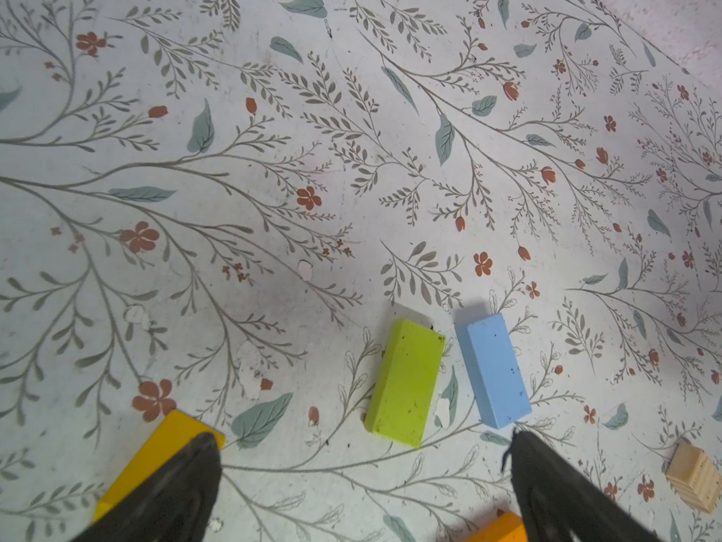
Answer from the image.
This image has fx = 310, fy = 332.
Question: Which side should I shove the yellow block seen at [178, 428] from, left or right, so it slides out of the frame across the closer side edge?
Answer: right

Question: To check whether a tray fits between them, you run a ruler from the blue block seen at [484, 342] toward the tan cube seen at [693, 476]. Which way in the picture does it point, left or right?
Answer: right

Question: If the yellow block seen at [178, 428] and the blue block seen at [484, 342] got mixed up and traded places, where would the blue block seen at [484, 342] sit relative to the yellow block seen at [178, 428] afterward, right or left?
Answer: left

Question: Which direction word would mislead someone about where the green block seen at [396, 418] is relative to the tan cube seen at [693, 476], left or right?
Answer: right

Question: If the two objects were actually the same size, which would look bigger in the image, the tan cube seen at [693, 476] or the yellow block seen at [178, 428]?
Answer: the yellow block

